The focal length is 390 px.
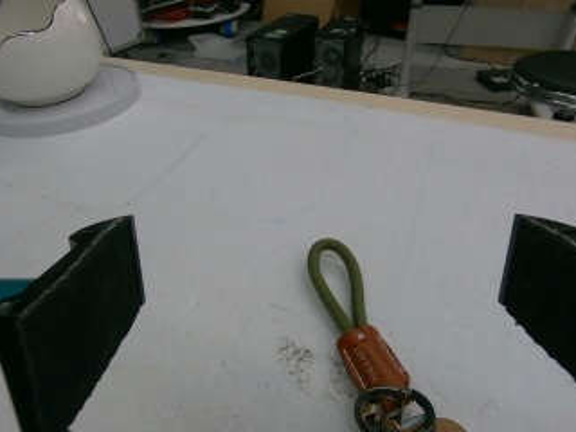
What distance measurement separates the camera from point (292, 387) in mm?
188

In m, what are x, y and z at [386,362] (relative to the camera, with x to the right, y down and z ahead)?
(0.046, 0.069, 0.184)

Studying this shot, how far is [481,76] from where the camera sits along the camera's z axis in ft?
6.627

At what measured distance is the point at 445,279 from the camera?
9.41 inches

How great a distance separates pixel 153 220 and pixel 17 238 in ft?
0.310

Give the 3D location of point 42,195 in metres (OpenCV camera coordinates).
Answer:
(-0.196, -0.016, 0.305)

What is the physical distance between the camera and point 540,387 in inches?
7.43

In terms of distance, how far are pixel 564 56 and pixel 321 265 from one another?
1167 mm

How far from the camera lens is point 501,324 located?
21.5 centimetres

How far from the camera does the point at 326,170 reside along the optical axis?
1.069ft

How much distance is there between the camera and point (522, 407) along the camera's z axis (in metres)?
0.182

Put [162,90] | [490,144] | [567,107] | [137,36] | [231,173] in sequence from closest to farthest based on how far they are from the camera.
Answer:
[231,173]
[490,144]
[162,90]
[567,107]
[137,36]

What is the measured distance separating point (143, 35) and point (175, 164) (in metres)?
2.503

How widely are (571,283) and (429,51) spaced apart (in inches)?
104.14

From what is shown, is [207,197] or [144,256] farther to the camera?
[207,197]

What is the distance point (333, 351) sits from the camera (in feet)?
0.666

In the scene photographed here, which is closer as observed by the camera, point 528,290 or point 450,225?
point 528,290
